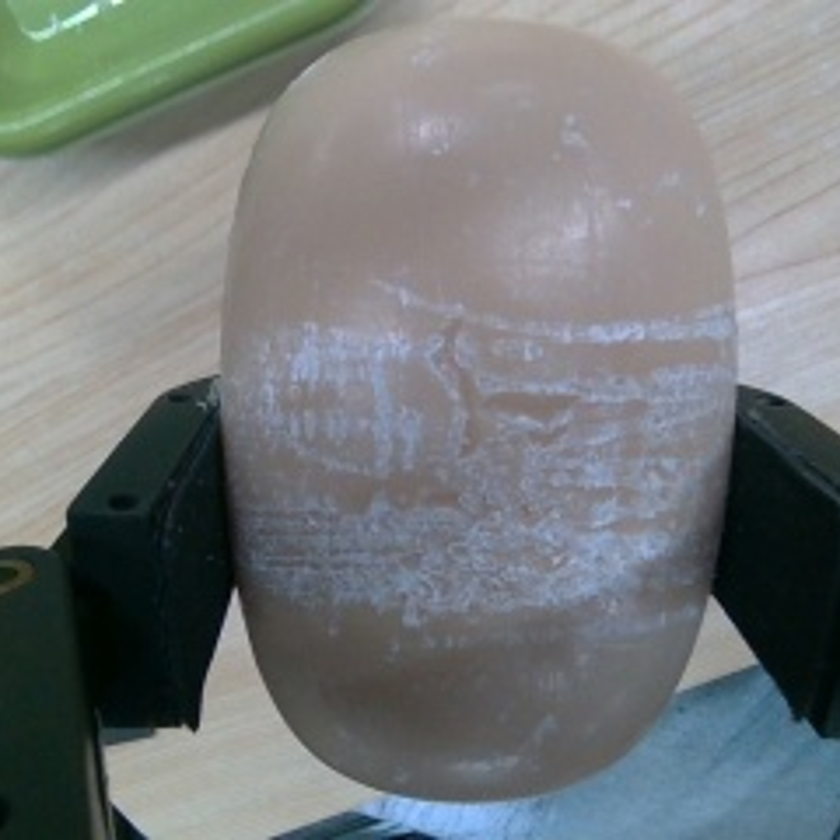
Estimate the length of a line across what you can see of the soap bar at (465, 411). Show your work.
Real span ≈ 5.5 cm
Endpoints: (222, 411), (733, 411)
Span in pixels = 733 - 222 = 511 px
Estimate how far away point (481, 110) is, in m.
0.069
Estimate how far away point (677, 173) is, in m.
0.074
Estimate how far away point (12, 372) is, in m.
0.181
